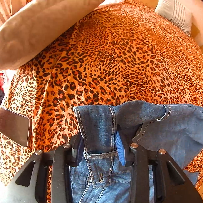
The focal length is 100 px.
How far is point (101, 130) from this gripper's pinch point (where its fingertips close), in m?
0.005

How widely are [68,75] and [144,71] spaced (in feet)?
0.630

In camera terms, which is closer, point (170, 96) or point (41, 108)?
point (41, 108)

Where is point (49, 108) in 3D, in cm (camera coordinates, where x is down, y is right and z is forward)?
(1.4, -10.2, 16.9)

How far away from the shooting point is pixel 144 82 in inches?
8.70

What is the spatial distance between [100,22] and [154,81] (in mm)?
269

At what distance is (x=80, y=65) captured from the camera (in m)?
0.203

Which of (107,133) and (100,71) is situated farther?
(100,71)

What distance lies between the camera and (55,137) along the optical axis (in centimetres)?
16.0

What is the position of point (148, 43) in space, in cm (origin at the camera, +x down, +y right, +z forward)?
(-20.5, 16.8, 26.7)

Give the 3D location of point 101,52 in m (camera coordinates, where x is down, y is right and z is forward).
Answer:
(-0.124, 0.001, 0.222)

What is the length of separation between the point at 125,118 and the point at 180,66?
1.173ft

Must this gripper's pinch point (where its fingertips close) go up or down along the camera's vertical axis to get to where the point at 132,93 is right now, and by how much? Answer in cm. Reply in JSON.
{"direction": "up", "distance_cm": 5.5}

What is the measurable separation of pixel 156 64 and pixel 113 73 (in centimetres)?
15.4

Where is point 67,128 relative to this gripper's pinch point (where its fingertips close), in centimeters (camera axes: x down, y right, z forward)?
(1.5, -6.4, 3.7)

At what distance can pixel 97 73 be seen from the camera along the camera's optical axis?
0.672ft

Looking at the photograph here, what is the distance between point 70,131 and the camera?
0.167 meters

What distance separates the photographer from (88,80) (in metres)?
0.197

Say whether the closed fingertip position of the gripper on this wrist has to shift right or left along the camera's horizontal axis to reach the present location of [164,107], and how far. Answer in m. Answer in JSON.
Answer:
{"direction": "right", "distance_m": 0.115}

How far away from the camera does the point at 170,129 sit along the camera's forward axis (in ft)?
0.542

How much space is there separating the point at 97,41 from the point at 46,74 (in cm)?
16.1

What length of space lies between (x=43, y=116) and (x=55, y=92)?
0.056 metres

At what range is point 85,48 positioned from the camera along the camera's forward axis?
218mm

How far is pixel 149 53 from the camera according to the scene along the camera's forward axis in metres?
0.253
